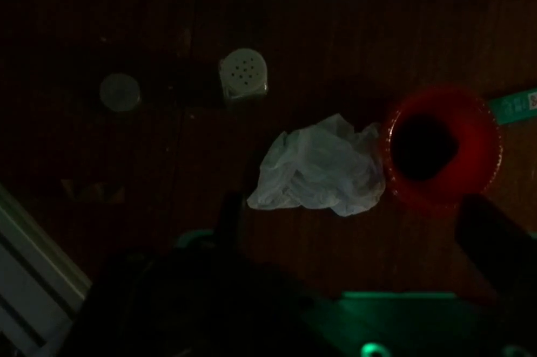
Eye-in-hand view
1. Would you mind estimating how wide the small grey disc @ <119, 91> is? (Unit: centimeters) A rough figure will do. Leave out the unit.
4
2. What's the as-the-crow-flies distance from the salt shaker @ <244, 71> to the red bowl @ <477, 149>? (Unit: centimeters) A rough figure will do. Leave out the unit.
30
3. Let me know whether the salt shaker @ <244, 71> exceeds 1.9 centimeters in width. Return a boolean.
True
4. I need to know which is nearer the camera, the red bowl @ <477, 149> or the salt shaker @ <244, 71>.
salt shaker
